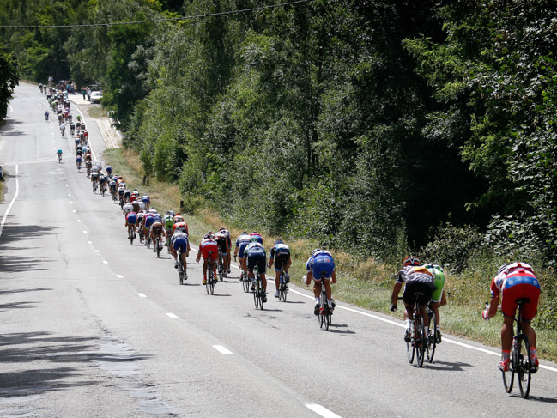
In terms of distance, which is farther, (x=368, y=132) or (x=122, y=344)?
(x=368, y=132)

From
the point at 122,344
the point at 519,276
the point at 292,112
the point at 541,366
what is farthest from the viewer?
the point at 292,112

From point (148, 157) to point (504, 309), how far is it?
213 ft

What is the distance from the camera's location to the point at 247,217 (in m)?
47.6

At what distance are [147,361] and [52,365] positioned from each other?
4.30 feet

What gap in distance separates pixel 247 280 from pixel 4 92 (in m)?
35.0

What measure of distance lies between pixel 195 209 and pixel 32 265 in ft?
77.8

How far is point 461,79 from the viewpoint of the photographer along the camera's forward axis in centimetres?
3024

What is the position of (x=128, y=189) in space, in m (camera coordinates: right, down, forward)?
(-12.04, -1.58, 65.01)

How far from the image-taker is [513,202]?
2840cm

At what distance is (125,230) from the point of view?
151 ft

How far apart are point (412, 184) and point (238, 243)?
43.4 feet

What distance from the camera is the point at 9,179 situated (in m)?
73.7

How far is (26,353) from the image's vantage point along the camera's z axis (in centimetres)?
1263

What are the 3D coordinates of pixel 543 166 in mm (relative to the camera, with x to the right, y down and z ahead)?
(6123, -991, 18828)

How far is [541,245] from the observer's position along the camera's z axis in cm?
2331

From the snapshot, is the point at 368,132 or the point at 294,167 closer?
the point at 368,132

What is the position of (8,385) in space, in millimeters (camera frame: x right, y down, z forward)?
(-3277, 2143, 9819)

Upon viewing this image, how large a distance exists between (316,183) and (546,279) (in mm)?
23399

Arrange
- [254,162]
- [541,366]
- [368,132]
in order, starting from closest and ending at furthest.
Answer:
[541,366] < [368,132] < [254,162]

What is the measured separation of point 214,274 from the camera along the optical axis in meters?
22.3

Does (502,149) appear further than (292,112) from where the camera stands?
No

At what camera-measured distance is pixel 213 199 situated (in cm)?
5549
